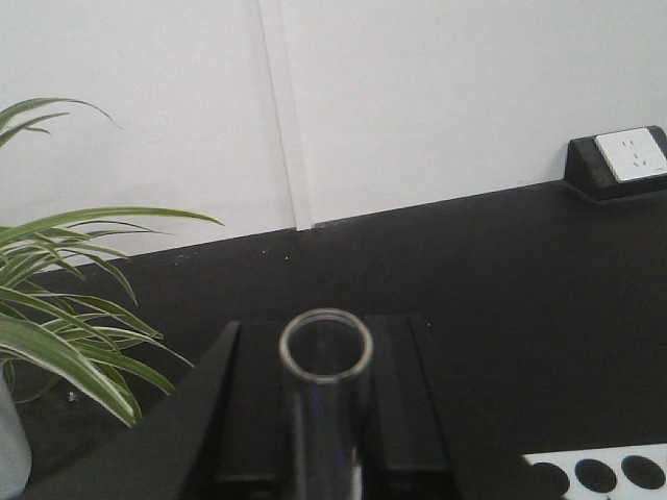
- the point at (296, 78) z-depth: 28.1 in.
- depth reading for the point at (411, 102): 29.8 in.
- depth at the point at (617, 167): 30.9 in.
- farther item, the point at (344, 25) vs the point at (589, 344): The point at (344, 25).
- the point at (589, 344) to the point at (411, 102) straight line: 15.8 in.
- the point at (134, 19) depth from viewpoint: 25.5 in.
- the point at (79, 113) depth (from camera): 27.3 in.
